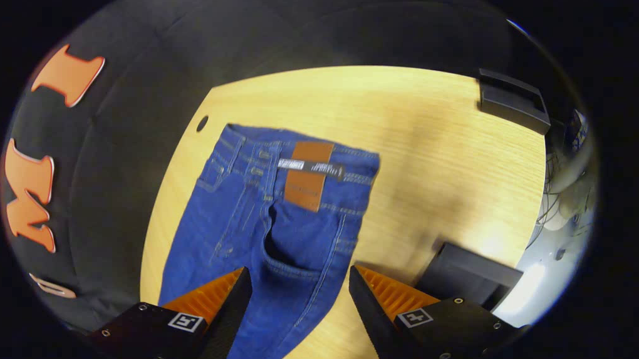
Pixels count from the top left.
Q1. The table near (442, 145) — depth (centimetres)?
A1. 15.9 centimetres

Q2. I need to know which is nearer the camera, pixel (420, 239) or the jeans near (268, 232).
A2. pixel (420, 239)

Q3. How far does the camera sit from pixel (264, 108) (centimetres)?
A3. 31.6 centimetres

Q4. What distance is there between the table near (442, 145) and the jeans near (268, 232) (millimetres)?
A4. 186 millimetres

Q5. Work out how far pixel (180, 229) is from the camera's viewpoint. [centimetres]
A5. 31.2 centimetres

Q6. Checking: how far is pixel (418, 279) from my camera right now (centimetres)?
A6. 12.9 centimetres

